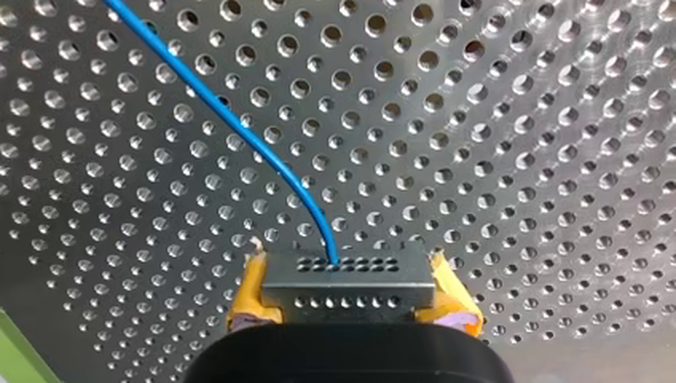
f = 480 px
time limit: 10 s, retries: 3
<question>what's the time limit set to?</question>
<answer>the time limit is 10 s.</answer>
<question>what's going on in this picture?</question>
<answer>a gripper with worn yellow-orange pads is at a grey metal block with holes in it, with a blue cable running into the block and a shiny perforated metal surface behind.</answer>
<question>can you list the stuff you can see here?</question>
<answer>there's a blue cable, a grey block with small holes, yellow-orange finger pads, a black rounded part, a metal surface full of holes and a bit of green in the corner.</answer>
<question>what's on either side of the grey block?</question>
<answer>there's a yellow-orange pad on the left and another on the right of it.</answer>
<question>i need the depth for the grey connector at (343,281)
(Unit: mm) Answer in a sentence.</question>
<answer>It's 123 millimeters away.</answer>
